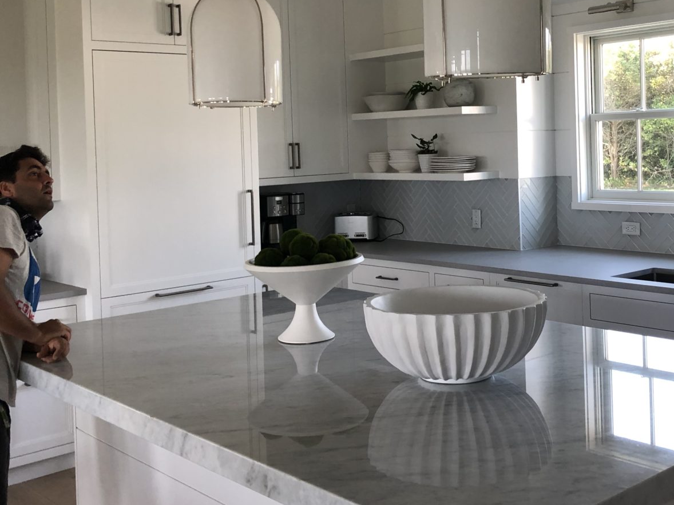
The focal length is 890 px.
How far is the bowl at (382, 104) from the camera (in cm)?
622.8
